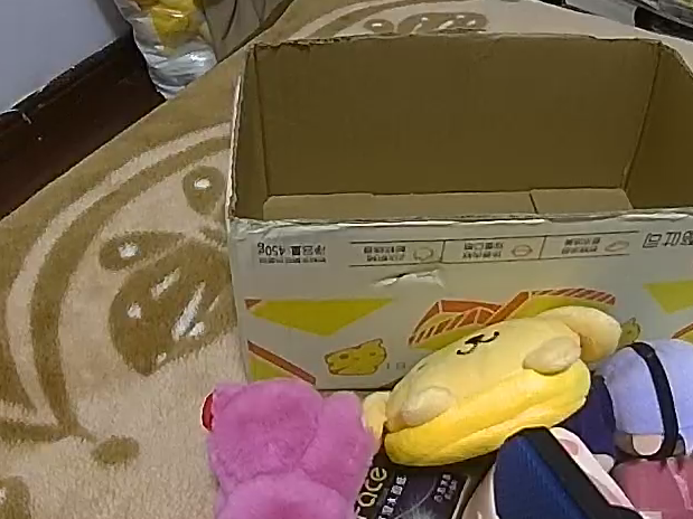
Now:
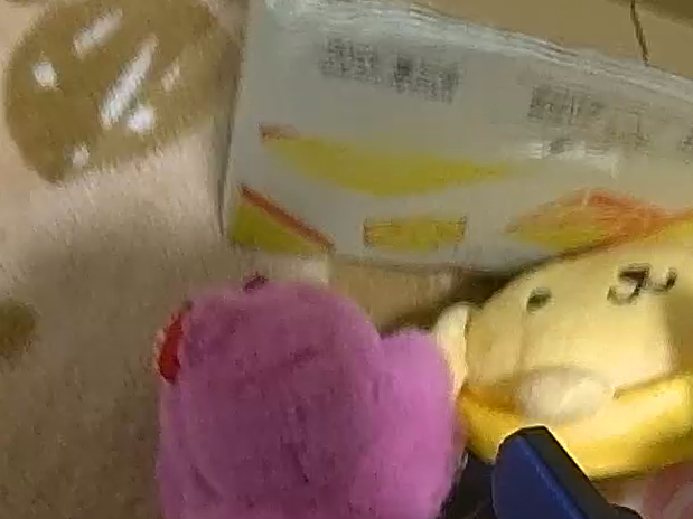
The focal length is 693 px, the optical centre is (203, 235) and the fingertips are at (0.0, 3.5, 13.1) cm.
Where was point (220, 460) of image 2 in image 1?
[236, 458]
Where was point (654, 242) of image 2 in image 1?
[499, 324]
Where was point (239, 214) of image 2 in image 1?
[252, 364]
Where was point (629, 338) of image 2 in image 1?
[468, 371]
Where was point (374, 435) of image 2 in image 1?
[317, 436]
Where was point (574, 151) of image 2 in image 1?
[410, 276]
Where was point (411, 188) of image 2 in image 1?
[338, 325]
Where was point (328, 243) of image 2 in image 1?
[310, 377]
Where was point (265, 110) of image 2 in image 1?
[244, 291]
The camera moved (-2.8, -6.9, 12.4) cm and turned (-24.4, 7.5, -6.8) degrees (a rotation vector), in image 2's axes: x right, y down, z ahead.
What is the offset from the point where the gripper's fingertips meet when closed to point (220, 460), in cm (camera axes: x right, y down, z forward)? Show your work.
Same point in image 1: (236, 458)
Lens distortion: small
Without the rotation = (236, 458) rotated by (24.4, -7.5, 6.8) degrees = (136, 153)
Parallax in y = 153 - 460 = -307 px
Pixels from centre = 153 - 235 = -82 px
Depth = (focal length * move down - pixels from centre * move ahead) / parallax = (693 * (-6.9) - (-82) * 12.4) / (-307) = (-4781.7 - (-1016.8)) / (-307) = -3764.9 / (-307) = 12.3 cm
Right of the camera = (x - centre x) * depth / focal length = (220 - 203) * 12.3 / 693 = 0.3 cm
Down from the camera = (y - centre y) * depth / focal length = (460 - 235) * 12.3 / 693 = 4.0 cm
From the fingertips = (right, down, depth) - fingertips = (0.3, 4.0, 12.3) - (0.0, 3.5, 13.1) = (0.3, 0.5, -0.8) cm
Between the fingers? yes
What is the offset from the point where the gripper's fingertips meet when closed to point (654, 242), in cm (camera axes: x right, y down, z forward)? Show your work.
Same point in image 1: (499, 324)
Lens distortion: too large to triangulate
Estimated depth ~ 15.0 cm
Right of the camera ~ 11.5 cm
Down from the camera ~ 0.2 cm
From the fingertips = (right, down, depth) - fingertips = (11.5, 0.2, 15.0) - (0.0, 3.5, 13.1) = (11.5, -3.3, 1.9) cm
Between the fingers? no
